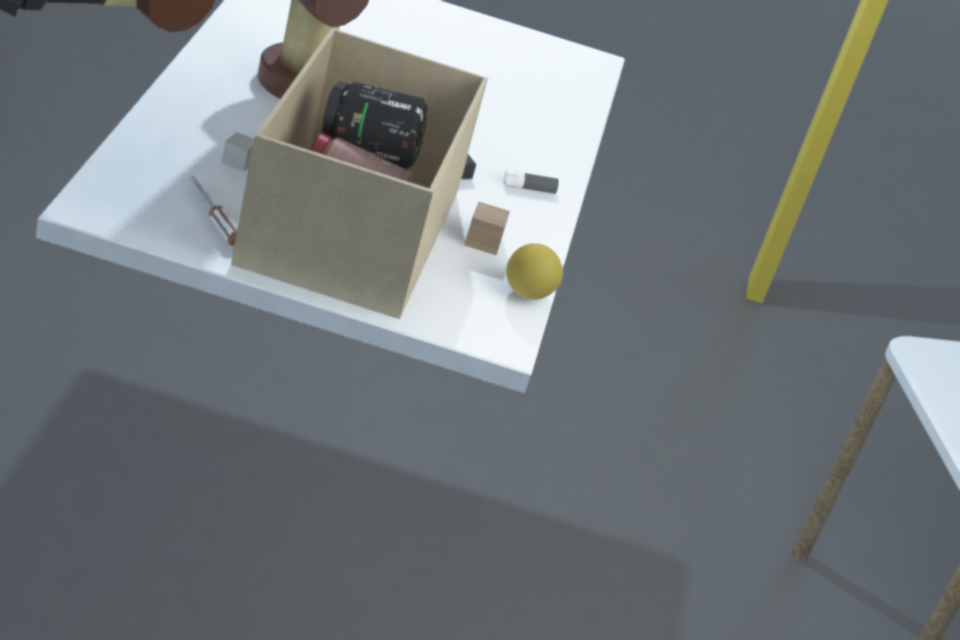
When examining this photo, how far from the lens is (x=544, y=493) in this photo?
281.0cm

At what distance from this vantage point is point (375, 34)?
95.11 inches

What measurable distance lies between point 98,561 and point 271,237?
32.41 inches

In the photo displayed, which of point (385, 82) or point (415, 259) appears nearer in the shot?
point (415, 259)

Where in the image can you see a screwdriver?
(217, 214)

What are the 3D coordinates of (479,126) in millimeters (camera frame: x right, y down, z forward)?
(-1, -264, 2267)

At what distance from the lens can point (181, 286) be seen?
3.04 m

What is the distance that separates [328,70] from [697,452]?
124.7cm

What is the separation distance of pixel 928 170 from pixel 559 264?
2.49 m

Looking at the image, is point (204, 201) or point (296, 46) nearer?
point (204, 201)

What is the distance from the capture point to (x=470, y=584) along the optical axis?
2591mm

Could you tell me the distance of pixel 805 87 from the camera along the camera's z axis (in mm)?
4401

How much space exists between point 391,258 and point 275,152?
0.17m

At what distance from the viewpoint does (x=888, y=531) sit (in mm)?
2952

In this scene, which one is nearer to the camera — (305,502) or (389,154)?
(389,154)

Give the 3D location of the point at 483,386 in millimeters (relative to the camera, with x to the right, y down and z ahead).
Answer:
(6, 120, 3010)

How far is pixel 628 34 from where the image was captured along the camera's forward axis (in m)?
4.40

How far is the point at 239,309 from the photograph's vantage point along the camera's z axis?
3.02 metres
